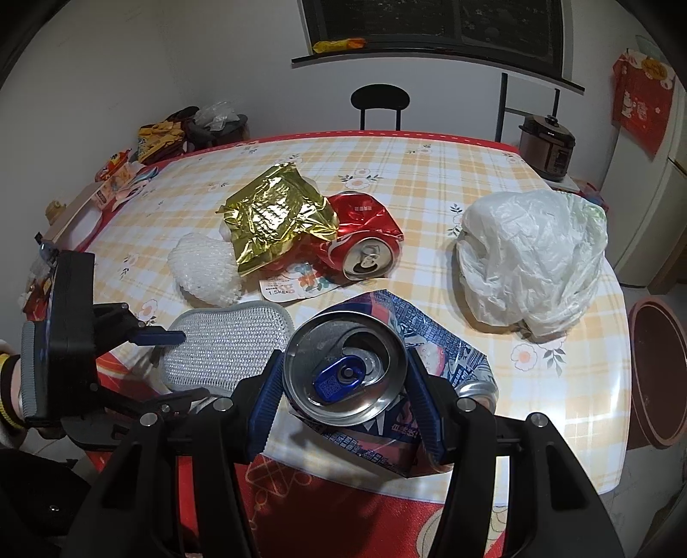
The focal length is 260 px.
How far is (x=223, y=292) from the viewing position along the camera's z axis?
0.256m

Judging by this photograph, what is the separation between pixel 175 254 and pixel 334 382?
0.278 meters

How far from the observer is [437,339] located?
12.6cm

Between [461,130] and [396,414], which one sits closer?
[396,414]

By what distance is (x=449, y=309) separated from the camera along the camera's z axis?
23.9cm

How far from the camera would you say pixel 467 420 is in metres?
0.065

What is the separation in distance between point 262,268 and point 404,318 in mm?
201

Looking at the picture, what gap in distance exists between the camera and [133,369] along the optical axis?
24.1cm

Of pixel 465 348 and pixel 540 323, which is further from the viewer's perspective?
pixel 540 323

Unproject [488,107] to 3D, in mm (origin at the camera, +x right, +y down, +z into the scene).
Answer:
(757, -922, 981)

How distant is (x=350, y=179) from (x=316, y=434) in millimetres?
369

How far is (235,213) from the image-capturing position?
279 mm

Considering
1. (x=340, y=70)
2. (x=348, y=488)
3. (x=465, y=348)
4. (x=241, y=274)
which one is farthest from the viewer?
(x=340, y=70)

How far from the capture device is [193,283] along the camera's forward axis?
254 millimetres

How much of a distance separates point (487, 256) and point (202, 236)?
12.65 inches

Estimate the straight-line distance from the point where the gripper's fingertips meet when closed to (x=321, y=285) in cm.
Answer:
15.6

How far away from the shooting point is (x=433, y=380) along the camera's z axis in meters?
0.090

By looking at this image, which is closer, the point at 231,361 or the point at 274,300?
the point at 231,361

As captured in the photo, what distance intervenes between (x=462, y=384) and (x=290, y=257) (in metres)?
0.220

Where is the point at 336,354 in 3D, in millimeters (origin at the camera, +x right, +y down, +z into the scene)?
(-2, 28, 105)

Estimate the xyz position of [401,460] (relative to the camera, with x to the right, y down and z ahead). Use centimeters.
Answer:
(2.9, 8.7, 10.8)

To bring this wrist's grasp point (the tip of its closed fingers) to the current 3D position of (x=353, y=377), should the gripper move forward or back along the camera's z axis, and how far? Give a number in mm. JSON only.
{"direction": "back", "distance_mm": 26}

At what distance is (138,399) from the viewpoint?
216 mm

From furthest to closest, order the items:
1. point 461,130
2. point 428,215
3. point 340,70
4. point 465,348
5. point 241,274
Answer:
point 461,130, point 340,70, point 428,215, point 241,274, point 465,348

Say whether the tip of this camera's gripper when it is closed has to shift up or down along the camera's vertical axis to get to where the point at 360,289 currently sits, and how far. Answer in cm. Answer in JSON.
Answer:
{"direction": "up", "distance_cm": 3.3}

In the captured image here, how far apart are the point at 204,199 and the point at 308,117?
1.049 m

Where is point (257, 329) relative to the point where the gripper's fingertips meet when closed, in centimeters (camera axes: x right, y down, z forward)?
(-7.9, 0.4, 10.4)
